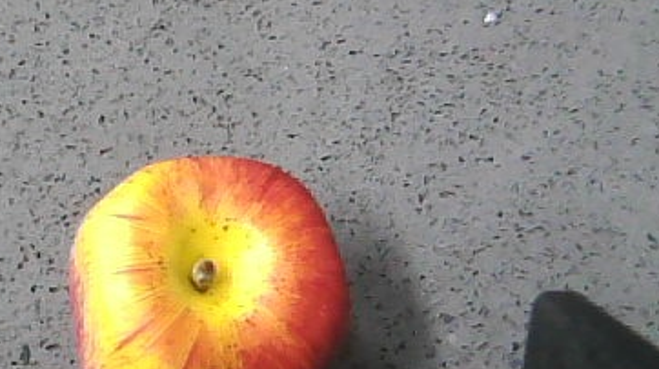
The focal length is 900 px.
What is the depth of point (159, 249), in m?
0.21
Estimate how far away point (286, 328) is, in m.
0.20
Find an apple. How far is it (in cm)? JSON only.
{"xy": [210, 300], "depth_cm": 20.8}
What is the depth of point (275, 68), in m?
0.31
